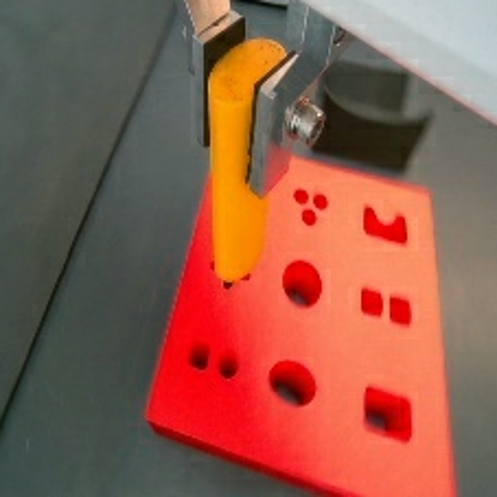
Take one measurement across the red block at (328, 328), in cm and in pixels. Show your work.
Physical size ≈ 22.4 cm
Edge pixels: (180, 292), (442, 356)
Size in pixels = √((442 - 180)² + (356 - 292)²) = 270 px
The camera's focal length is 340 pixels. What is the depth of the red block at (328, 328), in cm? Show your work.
Depth = focal length × physical size / size in pixels = 340 × 22.4 / 270 = 28.2 cm
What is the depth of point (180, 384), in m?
0.273
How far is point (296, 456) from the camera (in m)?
0.251
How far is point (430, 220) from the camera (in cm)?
33.9
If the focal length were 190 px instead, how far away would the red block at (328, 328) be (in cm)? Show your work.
Depth = focal length × physical size / size in pixels = 190 × 22.4 / 270 = 15.8 cm
